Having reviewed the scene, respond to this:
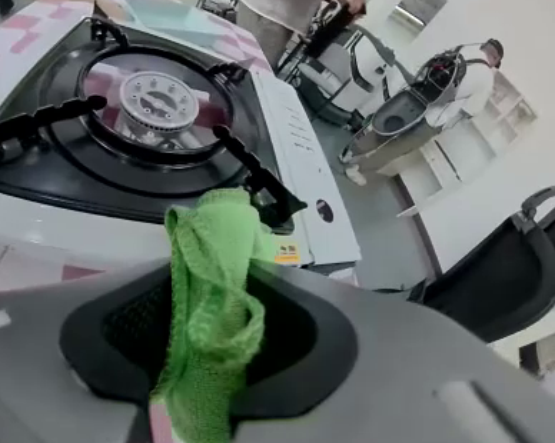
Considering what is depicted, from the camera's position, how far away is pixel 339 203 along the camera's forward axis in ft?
0.742

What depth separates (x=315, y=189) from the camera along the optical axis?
0.209 metres

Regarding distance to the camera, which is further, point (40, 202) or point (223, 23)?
point (223, 23)

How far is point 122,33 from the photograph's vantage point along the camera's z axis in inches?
4.01

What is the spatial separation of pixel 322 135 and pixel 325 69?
2.547 feet

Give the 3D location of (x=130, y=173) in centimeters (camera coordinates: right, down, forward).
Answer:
(-8.3, -2.4, 10.2)

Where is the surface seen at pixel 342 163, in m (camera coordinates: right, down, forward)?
(0.696, -0.572, 2.245)

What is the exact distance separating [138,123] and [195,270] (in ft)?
0.376

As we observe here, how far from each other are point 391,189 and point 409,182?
1.139 ft

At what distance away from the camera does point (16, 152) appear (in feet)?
0.184

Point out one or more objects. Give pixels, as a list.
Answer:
- green cloth (212, 320)
- stove (125, 135)

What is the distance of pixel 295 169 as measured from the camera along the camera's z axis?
0.200 meters

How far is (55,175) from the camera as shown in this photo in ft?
0.236

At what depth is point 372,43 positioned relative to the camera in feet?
5.632

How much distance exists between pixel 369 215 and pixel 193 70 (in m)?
2.221

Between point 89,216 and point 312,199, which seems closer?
point 89,216

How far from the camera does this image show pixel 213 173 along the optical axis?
14.0cm
